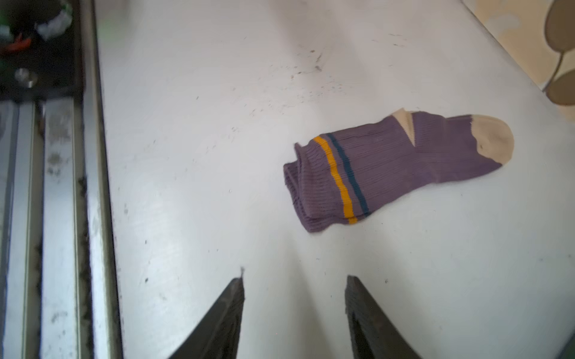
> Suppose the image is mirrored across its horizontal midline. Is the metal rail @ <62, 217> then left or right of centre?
Left.
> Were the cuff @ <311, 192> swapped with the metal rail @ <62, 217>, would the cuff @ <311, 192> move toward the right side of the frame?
No.
